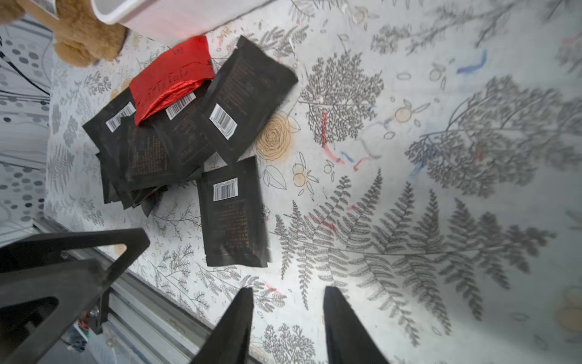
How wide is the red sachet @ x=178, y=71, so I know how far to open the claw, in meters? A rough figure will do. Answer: Approximately 0.05 meters.
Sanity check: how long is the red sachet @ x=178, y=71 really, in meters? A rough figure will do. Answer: Approximately 0.10 meters.
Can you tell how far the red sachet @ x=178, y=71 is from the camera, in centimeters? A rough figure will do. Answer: Approximately 20 centimeters.
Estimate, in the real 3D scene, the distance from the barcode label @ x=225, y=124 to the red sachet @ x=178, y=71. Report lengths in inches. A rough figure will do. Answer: Approximately 3 inches.
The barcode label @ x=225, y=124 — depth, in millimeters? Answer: Approximately 185 millimeters.
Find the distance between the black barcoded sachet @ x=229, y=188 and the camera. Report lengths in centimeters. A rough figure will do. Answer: Approximately 19 centimeters.
